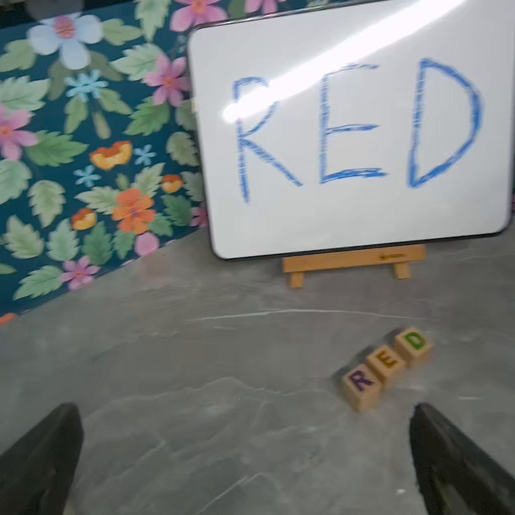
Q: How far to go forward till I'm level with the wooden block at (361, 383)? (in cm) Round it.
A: 19 cm
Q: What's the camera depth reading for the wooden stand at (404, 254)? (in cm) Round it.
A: 47 cm
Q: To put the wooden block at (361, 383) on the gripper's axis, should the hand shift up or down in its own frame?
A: down
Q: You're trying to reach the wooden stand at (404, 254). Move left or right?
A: right
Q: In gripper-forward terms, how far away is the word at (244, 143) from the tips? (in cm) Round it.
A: 40 cm
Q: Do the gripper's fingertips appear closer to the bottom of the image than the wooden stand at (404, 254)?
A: yes
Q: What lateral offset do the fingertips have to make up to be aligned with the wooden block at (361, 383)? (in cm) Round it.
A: right 12 cm
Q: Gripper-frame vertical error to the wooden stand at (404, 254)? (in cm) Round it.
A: down 15 cm
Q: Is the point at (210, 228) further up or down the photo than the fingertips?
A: up
